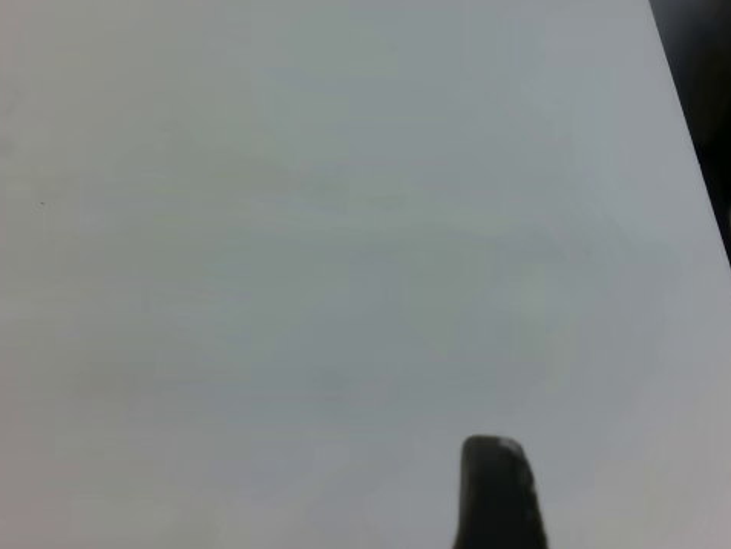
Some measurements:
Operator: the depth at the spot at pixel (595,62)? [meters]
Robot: 0.634 m
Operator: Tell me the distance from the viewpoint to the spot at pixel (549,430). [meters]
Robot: 0.498 m
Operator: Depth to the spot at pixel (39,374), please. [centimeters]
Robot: 49.7 cm
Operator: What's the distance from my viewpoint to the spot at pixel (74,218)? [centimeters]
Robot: 54.8 cm
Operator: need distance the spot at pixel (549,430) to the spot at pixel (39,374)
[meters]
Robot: 0.272 m
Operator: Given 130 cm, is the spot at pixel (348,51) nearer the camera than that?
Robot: yep
